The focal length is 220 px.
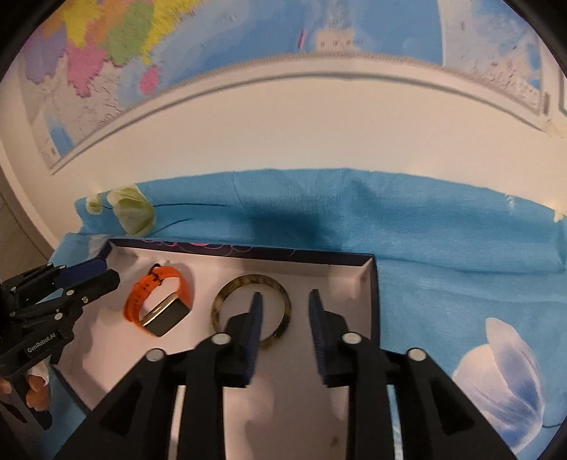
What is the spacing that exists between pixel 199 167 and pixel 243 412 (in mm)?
246

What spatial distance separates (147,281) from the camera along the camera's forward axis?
0.177 metres

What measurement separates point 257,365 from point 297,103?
0.208m

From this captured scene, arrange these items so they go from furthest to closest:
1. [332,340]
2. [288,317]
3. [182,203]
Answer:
1. [182,203]
2. [288,317]
3. [332,340]

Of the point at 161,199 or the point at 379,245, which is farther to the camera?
the point at 161,199

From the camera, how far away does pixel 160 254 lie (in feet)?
0.653

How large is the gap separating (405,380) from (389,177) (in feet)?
0.576

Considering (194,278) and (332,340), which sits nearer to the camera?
(332,340)

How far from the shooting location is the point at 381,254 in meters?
0.177

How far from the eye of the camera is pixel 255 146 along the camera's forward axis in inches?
8.17

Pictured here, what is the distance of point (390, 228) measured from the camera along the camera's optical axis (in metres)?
0.195

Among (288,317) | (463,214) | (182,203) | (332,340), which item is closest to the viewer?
(332,340)

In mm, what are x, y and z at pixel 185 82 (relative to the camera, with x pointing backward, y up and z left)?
(-164, 147, 96)

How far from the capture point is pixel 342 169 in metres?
0.199

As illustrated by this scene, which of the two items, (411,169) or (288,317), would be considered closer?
(288,317)

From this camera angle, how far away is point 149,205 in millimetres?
271

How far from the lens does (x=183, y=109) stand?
0.188m

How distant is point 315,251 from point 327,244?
74 millimetres

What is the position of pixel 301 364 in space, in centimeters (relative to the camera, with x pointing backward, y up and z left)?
(-12.5, -8.9, -1.2)

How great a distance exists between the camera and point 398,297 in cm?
14.5

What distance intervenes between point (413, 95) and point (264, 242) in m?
0.211

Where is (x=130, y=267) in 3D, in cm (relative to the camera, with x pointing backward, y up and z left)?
(-20.9, -4.0, 18.0)

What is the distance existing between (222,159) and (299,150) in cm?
8.5
